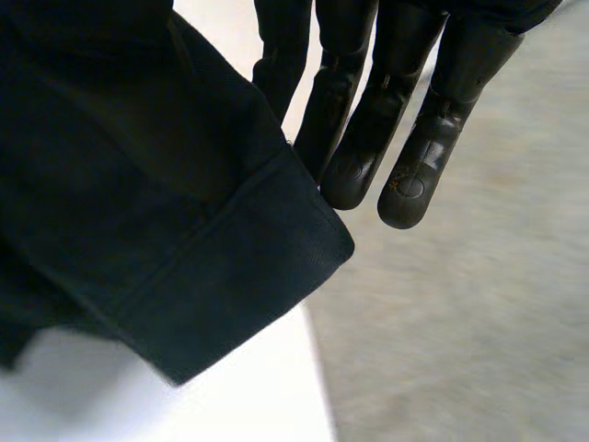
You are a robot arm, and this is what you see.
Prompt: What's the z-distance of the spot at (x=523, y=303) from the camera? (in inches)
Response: Approximately 20.2 in.

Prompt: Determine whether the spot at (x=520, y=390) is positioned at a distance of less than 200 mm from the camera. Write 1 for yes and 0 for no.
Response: 0

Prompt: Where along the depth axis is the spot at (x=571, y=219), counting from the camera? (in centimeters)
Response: It's 53.6 cm away.

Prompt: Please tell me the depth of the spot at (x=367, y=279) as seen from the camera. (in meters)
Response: Roughly 0.640 m.

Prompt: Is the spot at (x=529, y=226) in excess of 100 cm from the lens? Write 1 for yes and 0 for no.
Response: 0

